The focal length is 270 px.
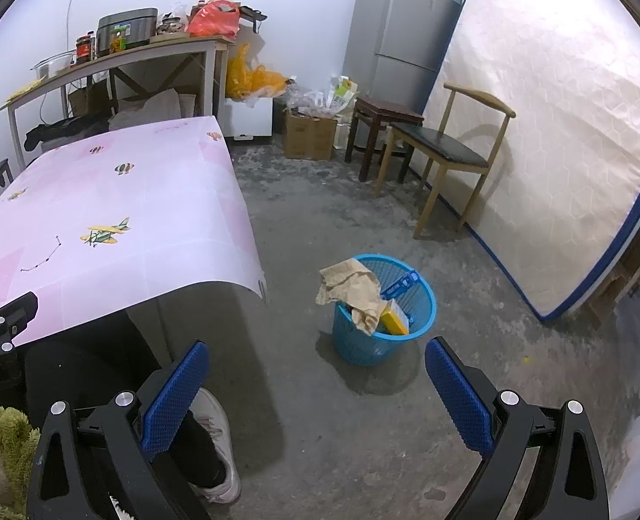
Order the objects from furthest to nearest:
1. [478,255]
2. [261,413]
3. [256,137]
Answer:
[256,137] → [478,255] → [261,413]

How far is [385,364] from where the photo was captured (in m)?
0.682

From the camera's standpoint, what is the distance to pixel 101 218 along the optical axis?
0.246 metres

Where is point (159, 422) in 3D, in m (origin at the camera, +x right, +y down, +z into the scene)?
(-0.050, 0.050, 0.061)

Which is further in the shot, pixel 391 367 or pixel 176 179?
pixel 391 367

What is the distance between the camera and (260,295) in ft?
0.871

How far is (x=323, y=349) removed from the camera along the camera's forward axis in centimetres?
69.1

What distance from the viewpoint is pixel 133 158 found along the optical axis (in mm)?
374

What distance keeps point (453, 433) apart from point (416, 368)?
22.3 cm

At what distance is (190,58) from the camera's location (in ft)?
4.179

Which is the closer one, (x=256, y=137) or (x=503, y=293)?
(x=503, y=293)

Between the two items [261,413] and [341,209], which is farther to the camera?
[341,209]

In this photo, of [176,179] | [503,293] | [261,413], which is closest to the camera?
[176,179]

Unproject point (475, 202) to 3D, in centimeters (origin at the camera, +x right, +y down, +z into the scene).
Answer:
(81.8, -30.9, 122.7)

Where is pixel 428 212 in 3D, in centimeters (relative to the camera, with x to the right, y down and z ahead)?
(45.2, -20.2, 105.0)

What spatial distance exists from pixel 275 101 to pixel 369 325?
171.8cm

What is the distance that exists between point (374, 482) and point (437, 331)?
0.509 m

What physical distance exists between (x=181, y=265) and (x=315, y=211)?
38.52 inches

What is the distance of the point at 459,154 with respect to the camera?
93.6 cm

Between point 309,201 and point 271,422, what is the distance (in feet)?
3.108

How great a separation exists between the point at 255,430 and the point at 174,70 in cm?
206.2

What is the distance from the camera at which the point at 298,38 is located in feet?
5.302

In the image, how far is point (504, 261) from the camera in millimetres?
1087
